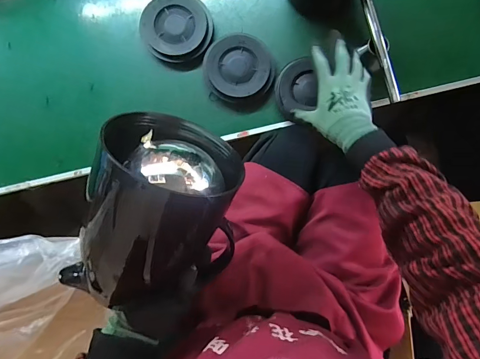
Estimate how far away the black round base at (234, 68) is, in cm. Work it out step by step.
Edges: (202, 68), (274, 68)
Actual size ~ 12.6 cm
Size in the image = 274 - 202 = 72 px
Focal length ~ 330 px
Distance = focal length * actual size / size in the image = 330 * 12.6 / 72 = 57.8 cm
